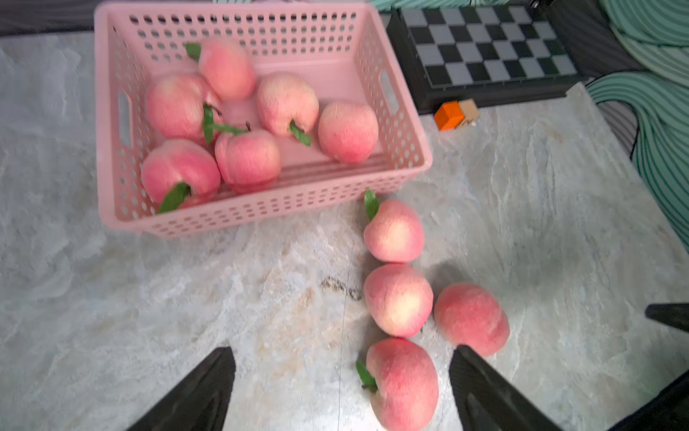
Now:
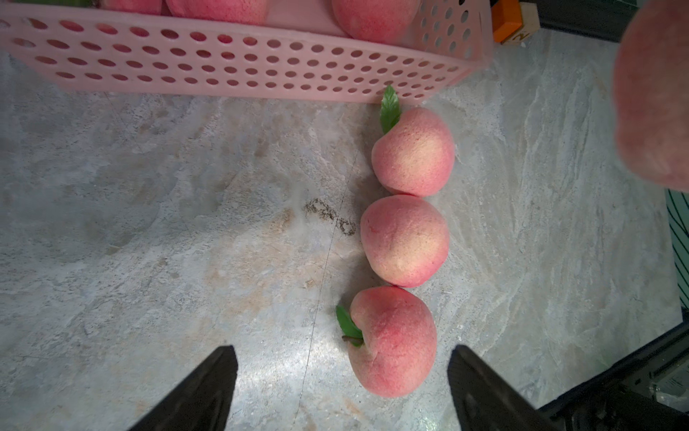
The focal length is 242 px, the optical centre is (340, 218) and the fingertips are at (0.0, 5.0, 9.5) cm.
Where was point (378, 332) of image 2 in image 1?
[384, 376]
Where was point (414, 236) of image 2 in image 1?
[400, 296]
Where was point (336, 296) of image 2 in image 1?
[354, 353]
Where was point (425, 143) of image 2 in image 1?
[396, 226]
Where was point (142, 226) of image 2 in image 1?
[212, 318]
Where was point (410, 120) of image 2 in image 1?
[383, 213]
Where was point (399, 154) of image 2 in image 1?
[380, 238]
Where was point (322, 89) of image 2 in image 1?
[321, 201]
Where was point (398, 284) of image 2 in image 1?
[399, 335]
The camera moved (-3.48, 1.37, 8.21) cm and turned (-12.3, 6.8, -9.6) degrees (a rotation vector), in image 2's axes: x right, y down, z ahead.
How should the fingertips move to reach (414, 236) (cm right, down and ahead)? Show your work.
Match in image 1: (400, 296)
Lens distortion: small
Without the rotation = (400, 296) rotated by (12.3, -6.8, 9.6) degrees = (360, 247)
Parallax in x = 360 - 414 = -54 px
Pixels from centre = 360 - 340 = 20 px
Depth = (focal length * move right - pixels from centre * move ahead) / parallax = (242 * (-3.48) - 20 * 8.21) / (-54) = (-842.16 - 164.2) / (-54) = -1006.36 / (-54) = 18.6 cm
Right of the camera = (x - centre x) * depth / focal length = (414 - 340) * 18.6 / 242 = 5.7 cm
Down from the camera = (y - centre y) * depth / focal length = (236 - 218) * 18.6 / 242 = 1.4 cm
Offset = (right, down, depth) - fingertips = (5.7, 1.4, 18.6) - (0.0, 5.0, 9.5) = (5.7, -3.6, 9.1) cm
Between the fingers? no
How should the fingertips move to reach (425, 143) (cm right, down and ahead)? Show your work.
Match in image 1: (396, 226)
Lens distortion: small
Without the rotation = (396, 226) rotated by (12.3, -6.8, 9.6) degrees = (369, 181)
Parallax in x = 369 - 425 = -56 px
Pixels from centre = 369 - 340 = 29 px
Depth = (focal length * move right - pixels from centre * move ahead) / parallax = (242 * (-3.48) - 29 * 8.21) / (-56) = (-842.16 - 238.09) / (-56) = -1080.25 / (-56) = 19.3 cm
Right of the camera ~ 6.8 cm
Down from the camera ~ -5.7 cm
Offset = (right, down, depth) - fingertips = (6.8, -5.7, 19.3) - (0.0, 5.0, 9.5) = (6.8, -10.7, 9.8) cm
Between the fingers? no
